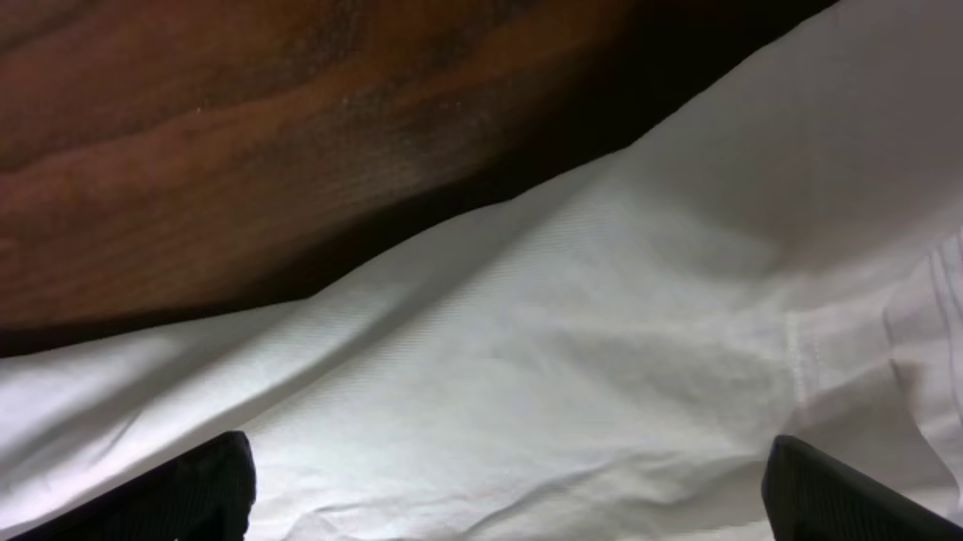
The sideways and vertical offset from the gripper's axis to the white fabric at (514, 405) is 0.2 centimetres right and 2.3 centimetres down.
